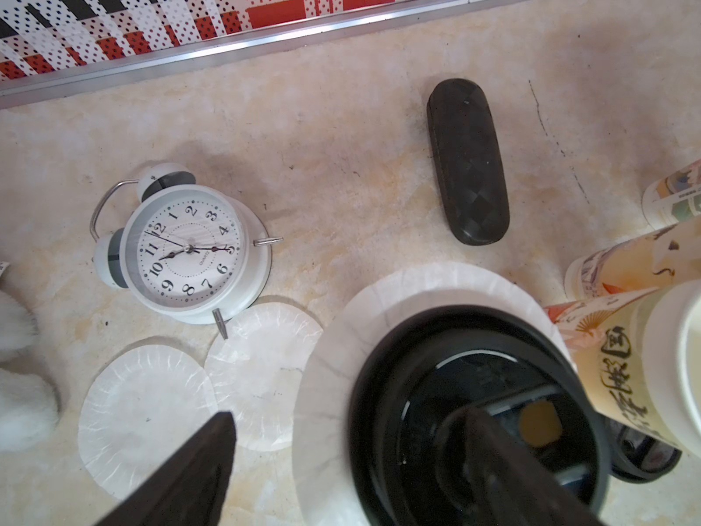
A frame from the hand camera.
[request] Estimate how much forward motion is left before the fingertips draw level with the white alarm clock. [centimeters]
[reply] Projected onto the approach axis, the distance from the fingertips to the white alarm clock comes to 16.1 cm.
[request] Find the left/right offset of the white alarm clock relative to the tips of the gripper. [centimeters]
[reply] The TCP must translate sideways to align with the white alarm clock, by 13.5 cm left.
